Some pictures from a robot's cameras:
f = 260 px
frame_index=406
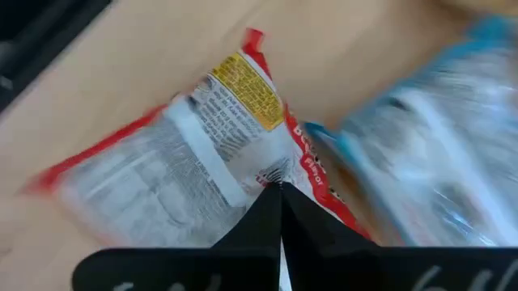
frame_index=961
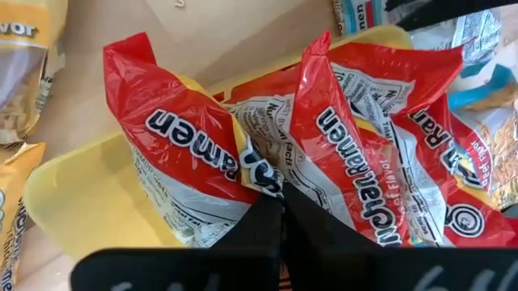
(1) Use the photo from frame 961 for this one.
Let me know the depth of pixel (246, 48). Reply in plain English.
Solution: Somewhere near 6.8 in.
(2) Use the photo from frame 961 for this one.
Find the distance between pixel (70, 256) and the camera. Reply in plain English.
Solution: 7.1 in.
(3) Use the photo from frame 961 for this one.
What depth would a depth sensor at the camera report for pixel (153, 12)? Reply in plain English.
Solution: It's roughly 5.9 in from the lens.
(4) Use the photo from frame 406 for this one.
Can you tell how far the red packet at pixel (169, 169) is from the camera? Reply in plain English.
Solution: Looks like 4.9 in.
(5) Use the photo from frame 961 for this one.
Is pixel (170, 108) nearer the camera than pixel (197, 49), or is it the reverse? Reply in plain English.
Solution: Pixel (170, 108) is nearer.
